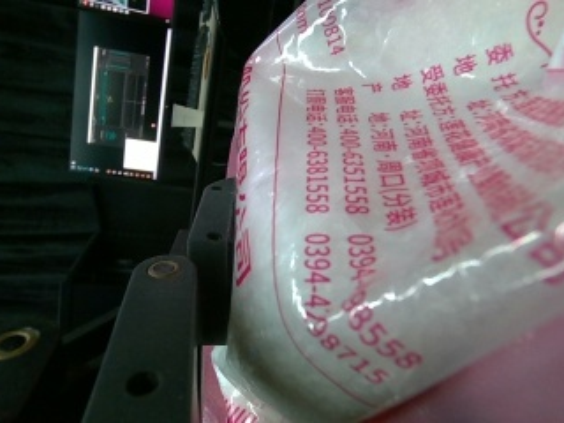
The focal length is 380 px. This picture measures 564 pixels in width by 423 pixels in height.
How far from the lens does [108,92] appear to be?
71.58 inches

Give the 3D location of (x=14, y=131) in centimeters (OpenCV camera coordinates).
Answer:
(-147.1, -44.2, 200.9)

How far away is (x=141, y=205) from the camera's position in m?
2.08

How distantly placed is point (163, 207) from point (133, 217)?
7.05 inches

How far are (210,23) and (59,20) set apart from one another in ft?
3.48

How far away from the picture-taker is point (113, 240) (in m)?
2.11

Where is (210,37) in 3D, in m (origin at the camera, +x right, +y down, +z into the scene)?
(-0.266, -0.643, 1.394)

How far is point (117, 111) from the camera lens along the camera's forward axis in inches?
72.46

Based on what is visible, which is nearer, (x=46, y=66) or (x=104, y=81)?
(x=104, y=81)

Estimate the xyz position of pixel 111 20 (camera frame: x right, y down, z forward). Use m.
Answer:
(-0.810, -0.911, 1.761)

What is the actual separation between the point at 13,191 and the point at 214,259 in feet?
8.19

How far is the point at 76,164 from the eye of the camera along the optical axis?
73.49 inches

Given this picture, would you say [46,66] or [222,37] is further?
[46,66]

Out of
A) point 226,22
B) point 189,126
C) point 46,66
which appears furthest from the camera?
point 46,66

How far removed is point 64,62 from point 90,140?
0.51 meters

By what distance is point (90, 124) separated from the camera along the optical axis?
1834 mm

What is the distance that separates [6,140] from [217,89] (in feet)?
4.88

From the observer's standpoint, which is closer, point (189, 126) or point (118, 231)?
point (189, 126)

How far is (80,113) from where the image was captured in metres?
1.82

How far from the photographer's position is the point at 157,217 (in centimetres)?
211.2

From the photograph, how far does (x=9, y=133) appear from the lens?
2006 millimetres

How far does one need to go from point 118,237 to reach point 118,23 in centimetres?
110.5

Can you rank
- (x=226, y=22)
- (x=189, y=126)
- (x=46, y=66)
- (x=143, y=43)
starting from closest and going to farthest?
(x=226, y=22), (x=189, y=126), (x=143, y=43), (x=46, y=66)
